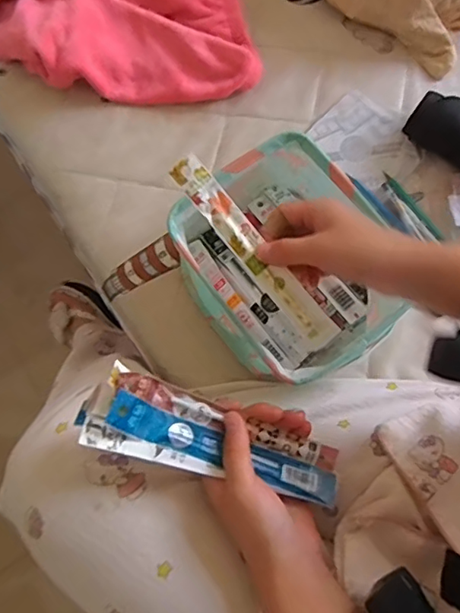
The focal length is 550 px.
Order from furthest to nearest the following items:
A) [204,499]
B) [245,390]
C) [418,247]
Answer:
[245,390], [204,499], [418,247]

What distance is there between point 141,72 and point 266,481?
1.653 ft

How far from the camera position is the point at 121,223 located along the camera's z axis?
62.7 cm

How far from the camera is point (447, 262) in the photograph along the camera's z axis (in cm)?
35.6

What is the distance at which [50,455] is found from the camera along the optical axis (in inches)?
16.49

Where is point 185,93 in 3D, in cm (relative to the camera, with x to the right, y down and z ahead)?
(-5.4, -26.0, 65.8)

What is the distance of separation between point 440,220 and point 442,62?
20.8 centimetres

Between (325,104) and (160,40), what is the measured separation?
0.718ft

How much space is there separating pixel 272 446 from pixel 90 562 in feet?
0.462

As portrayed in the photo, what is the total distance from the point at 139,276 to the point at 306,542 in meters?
0.335

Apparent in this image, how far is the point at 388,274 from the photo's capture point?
37.4 cm

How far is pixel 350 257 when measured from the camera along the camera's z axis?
0.380 m

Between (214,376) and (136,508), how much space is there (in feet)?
0.651

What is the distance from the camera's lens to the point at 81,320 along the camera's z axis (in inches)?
32.96

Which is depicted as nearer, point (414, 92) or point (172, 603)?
point (172, 603)

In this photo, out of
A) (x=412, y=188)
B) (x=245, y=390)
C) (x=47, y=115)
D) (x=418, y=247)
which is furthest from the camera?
(x=47, y=115)

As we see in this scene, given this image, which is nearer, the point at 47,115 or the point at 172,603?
the point at 172,603

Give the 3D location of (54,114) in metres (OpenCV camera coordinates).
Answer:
(-0.217, -0.238, 0.678)

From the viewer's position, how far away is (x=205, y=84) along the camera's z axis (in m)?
0.645

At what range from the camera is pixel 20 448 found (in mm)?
441

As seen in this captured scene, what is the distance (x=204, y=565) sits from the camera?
0.391m

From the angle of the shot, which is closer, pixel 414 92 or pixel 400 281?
pixel 400 281

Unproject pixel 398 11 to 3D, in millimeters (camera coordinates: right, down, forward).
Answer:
(201, -351, 620)
